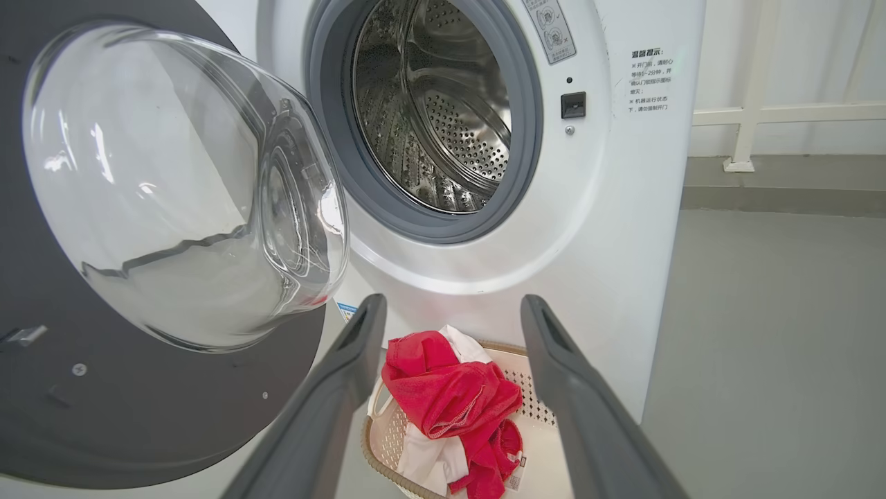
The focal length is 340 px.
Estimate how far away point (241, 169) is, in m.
0.281
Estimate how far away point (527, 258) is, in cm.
42.8
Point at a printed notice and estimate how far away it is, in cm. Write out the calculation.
Pixel: (651, 63)
Edges: (629, 79), (669, 83)
Apparent size = √((669 − 629)² + (83 − 79)²) = 40 px
Physical size ≈ 2.9 cm
Depth = focal length × physical size / apparent size = 340 × 2.9 / 40 = 24.6 cm
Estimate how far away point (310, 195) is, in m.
0.349
